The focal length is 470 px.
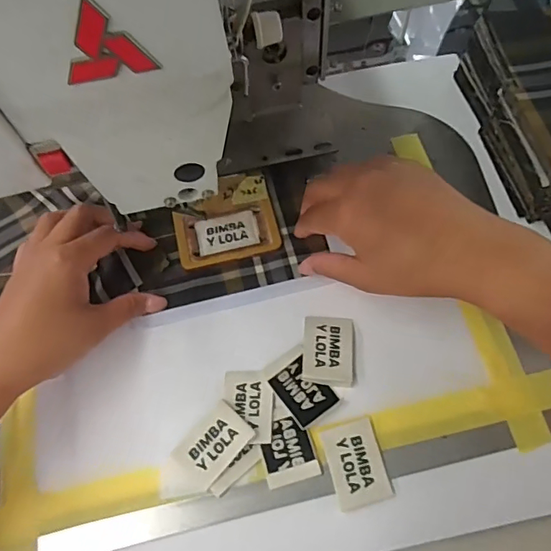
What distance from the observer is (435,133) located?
0.42m

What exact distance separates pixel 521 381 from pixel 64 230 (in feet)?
1.10

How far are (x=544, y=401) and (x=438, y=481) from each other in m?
0.09

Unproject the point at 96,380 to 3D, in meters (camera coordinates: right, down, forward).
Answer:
(-0.128, 0.075, 0.341)

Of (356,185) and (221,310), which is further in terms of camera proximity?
(221,310)

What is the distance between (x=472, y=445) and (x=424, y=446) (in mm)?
32

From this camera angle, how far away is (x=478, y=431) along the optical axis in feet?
1.03

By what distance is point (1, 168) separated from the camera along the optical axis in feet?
0.81

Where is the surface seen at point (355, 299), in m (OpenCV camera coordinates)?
(0.060, 0.018, 0.356)

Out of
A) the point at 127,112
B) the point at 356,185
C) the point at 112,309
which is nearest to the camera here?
the point at 127,112

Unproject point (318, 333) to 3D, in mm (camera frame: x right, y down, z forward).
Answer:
(31, 42, 341)

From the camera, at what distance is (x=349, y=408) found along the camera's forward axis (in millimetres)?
321

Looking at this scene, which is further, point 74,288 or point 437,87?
point 437,87

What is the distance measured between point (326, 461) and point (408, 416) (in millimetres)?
63

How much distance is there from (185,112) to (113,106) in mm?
34

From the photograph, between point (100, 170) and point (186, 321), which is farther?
point (186, 321)

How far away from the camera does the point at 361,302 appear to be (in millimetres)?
356

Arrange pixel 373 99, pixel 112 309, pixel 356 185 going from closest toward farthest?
pixel 356 185, pixel 112 309, pixel 373 99

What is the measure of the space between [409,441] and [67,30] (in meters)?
0.29

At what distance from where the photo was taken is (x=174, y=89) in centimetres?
21.8

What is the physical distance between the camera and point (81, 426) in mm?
327

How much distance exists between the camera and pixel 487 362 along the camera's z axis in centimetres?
33.3

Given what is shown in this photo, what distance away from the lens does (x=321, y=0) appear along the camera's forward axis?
0.35 meters
